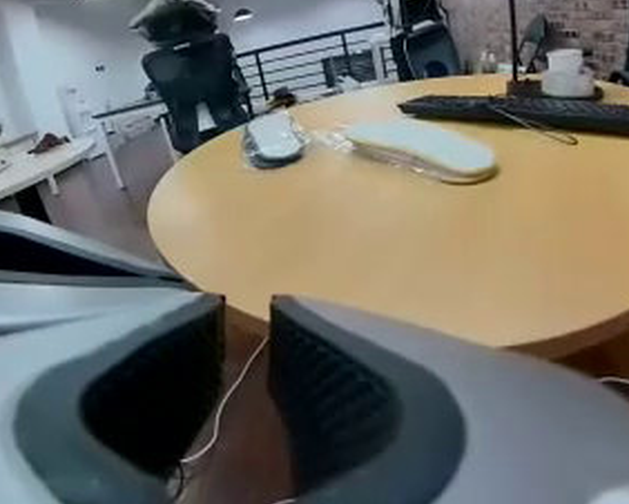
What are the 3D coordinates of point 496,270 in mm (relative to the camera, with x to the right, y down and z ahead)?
(150, 22, 283)

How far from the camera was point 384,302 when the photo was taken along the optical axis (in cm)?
28.2

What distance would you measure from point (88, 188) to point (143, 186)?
899 millimetres

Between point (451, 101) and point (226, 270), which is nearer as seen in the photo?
point (226, 270)

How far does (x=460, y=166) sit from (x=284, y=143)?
31.4cm

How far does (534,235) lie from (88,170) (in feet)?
15.96

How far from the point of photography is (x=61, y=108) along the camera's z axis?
370.0 cm

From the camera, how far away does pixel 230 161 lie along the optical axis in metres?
0.65

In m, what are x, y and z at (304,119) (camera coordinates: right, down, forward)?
(-0.019, -0.340, 0.835)

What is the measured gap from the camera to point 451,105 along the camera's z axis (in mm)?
589

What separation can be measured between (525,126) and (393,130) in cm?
22.8

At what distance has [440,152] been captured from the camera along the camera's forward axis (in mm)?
441

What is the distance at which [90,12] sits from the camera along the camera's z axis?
3.78 metres

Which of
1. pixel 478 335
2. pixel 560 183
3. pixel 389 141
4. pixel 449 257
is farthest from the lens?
pixel 389 141

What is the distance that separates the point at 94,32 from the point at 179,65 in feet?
14.87

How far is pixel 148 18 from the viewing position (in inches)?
51.35

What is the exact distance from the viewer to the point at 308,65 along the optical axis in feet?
14.45

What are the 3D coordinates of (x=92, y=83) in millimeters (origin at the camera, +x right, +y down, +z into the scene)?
(-3602, -2538, 4217)

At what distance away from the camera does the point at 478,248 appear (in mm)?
310

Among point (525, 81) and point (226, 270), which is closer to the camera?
point (226, 270)

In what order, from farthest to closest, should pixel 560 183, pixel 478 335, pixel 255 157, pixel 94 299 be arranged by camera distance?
pixel 255 157 > pixel 560 183 > pixel 478 335 > pixel 94 299

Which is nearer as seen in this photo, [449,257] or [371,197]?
[449,257]

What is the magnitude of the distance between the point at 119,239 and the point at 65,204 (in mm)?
1403
